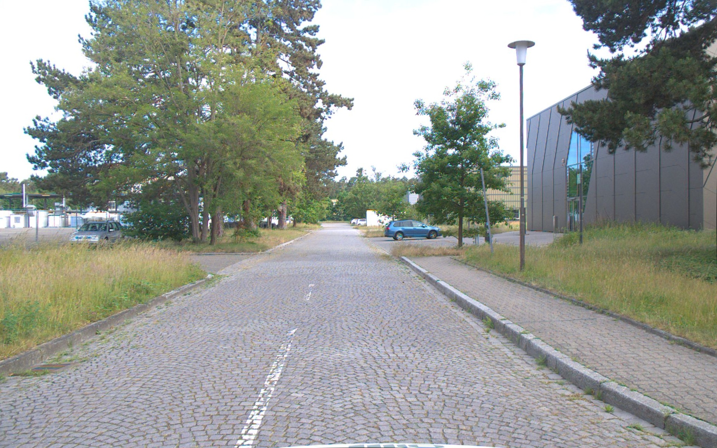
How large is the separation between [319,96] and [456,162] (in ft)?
61.4

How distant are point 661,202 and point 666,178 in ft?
4.44

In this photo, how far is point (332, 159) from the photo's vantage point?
202ft

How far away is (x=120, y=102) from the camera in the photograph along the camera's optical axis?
2916cm

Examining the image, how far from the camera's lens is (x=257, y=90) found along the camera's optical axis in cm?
2651

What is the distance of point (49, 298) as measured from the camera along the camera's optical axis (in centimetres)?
951

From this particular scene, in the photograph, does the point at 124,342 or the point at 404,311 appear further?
the point at 404,311

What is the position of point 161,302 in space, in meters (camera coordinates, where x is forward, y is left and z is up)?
(12.29, 4.14, -1.59)

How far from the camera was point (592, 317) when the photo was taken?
875cm

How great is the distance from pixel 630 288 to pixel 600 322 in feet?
6.01

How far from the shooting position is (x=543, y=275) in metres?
13.6

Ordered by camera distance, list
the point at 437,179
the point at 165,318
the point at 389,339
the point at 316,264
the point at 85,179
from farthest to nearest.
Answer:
the point at 85,179, the point at 437,179, the point at 316,264, the point at 165,318, the point at 389,339

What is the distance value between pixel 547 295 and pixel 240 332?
593 cm

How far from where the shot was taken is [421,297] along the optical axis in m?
12.6

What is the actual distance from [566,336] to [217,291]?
8.78 meters

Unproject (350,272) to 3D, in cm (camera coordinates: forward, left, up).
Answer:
(1800, 42, -148)

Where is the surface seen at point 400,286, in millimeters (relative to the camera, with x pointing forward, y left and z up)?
(14578, -883, -1536)

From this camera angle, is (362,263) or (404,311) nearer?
(404,311)

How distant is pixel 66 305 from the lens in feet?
30.8

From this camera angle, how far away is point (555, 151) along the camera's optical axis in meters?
48.7

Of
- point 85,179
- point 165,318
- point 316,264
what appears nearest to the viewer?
point 165,318

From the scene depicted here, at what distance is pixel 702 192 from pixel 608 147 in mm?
13099

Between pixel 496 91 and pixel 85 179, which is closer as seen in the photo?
pixel 496 91
